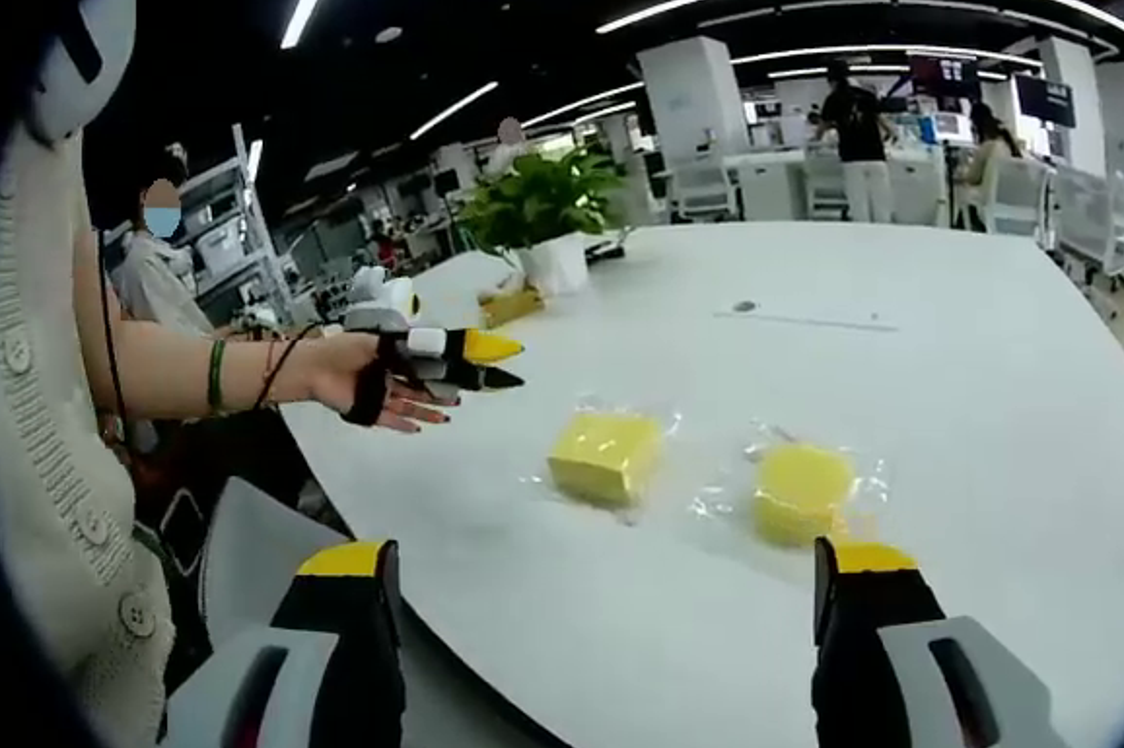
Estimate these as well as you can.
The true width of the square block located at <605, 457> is 9.4 cm.
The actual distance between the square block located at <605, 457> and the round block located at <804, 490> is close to 17.0 cm.
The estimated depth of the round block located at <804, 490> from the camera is 26.5 cm.
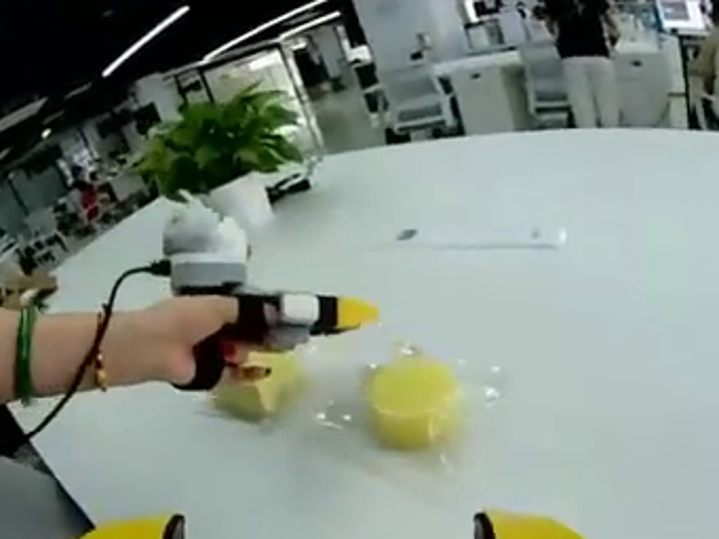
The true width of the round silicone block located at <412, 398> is 8.1 cm.
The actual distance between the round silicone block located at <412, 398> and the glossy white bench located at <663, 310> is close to 28.8 cm.
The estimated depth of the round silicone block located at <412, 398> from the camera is 35.6 cm.
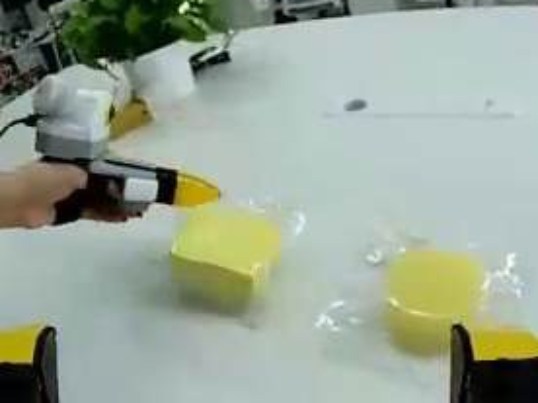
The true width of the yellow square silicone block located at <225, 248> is 9.8 cm.
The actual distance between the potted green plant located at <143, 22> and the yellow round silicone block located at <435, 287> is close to 67.5 cm.
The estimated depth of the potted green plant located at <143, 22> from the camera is 73.6 cm.
